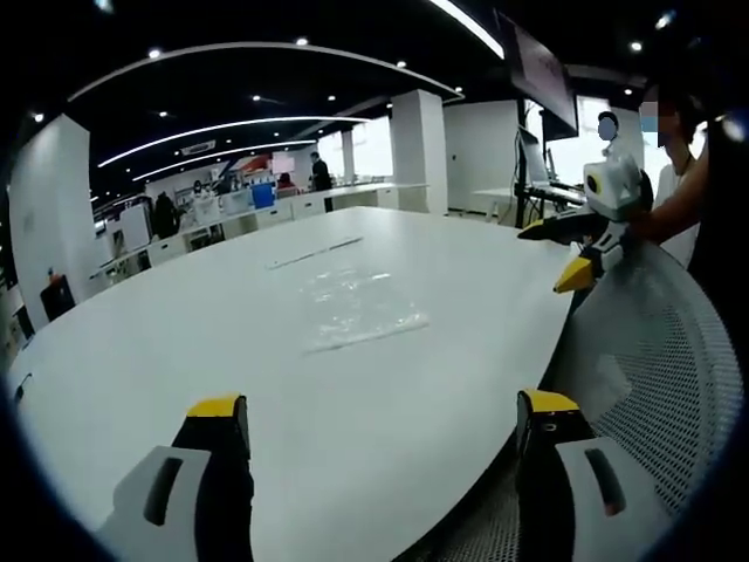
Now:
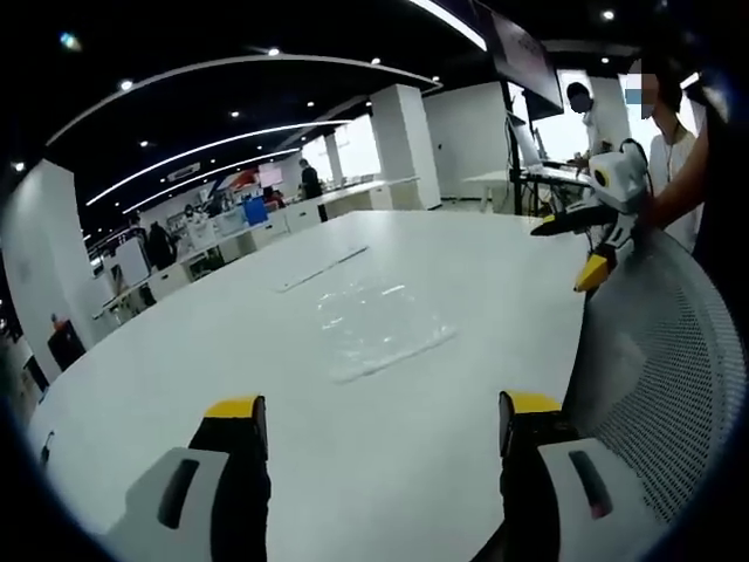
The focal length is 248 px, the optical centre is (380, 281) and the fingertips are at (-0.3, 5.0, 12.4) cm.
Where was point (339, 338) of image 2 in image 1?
[317, 315]
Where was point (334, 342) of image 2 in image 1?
[311, 317]
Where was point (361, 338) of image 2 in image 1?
[335, 316]
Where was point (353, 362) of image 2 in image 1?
[325, 337]
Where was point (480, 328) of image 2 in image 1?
[455, 320]
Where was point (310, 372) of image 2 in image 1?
[283, 342]
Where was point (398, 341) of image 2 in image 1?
[372, 322]
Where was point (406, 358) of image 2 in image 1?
[376, 339]
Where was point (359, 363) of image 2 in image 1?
[330, 338]
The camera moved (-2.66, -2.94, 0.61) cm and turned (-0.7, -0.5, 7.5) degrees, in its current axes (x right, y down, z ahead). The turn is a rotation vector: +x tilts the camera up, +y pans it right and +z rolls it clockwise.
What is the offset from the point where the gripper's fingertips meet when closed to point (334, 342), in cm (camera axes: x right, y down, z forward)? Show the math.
In image 1: (311, 317)
Lens distortion: small
Without the rotation = (311, 317) rotated by (0.7, 0.5, -7.5) degrees = (319, 322)
Disparity in y = 322 - 342 = -20 px
Pixels from centre = 322 - 281 = 41 px
Depth = (focal length × move down - pixels from centre × move ahead) / disparity = (248 × (-2.94) - 41 × 0.61) / (-20) = (-729.12 - 25.01) / (-20) = -754.13 / (-20) = 37.7 cm
Right of the camera ≈ -7.3 cm
Down from the camera ≈ 9.6 cm
Offset = (right, down, depth) - fingertips = (-7.3, 9.6, 37.7) - (-0.3, 5.0, 12.4) = (-7.0, 4.6, 25.3) cm
Between the fingers? no
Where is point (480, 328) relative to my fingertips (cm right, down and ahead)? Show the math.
In image 1: (455, 320)
Lens distortion: too large to triangulate
Depth ≈ 32.8 cm
Right of the camera ≈ 14.2 cm
Down from the camera ≈ 6.7 cm
Offset = (right, down, depth) - fingertips = (14.2, 6.7, 32.8) - (-0.3, 5.0, 12.4) = (14.5, 1.7, 20.4) cm
Between the fingers? no
